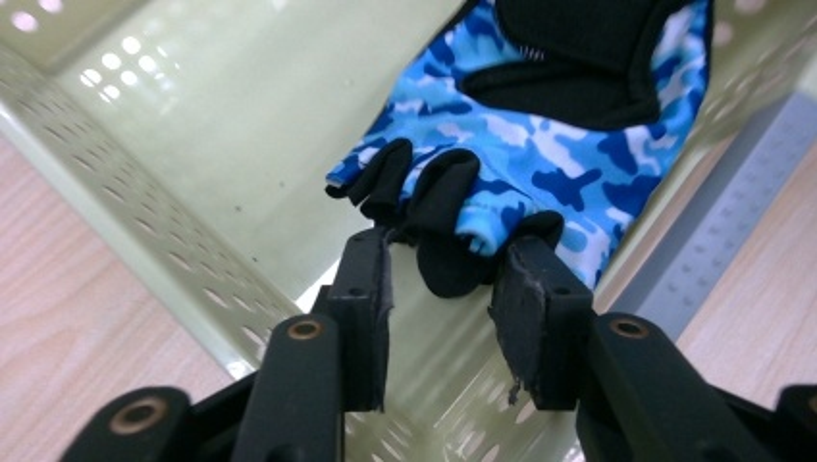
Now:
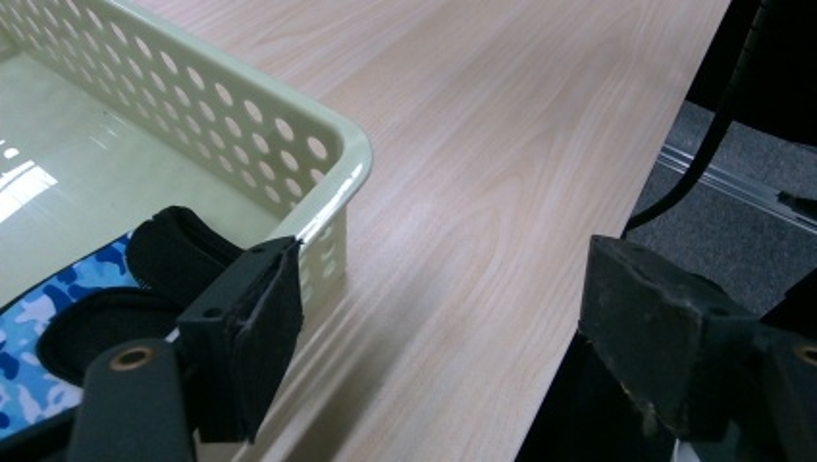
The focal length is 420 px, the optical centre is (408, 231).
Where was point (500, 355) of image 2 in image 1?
out of view
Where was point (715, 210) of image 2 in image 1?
out of view
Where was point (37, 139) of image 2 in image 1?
out of view
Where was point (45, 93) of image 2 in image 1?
out of view
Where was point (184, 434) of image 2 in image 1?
on the gripper
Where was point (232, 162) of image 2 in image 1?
out of view
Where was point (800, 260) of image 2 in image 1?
out of view
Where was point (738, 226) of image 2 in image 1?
out of view
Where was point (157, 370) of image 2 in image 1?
on the gripper
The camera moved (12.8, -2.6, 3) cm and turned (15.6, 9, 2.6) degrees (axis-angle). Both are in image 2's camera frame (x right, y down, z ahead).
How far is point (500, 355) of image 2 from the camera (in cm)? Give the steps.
Same point in image 1: out of view, so can't triangulate
Depth by eye ≈ 18.2 cm
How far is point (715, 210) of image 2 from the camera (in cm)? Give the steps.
Same point in image 1: out of view, so can't triangulate
Depth by eye ≈ 116.5 cm
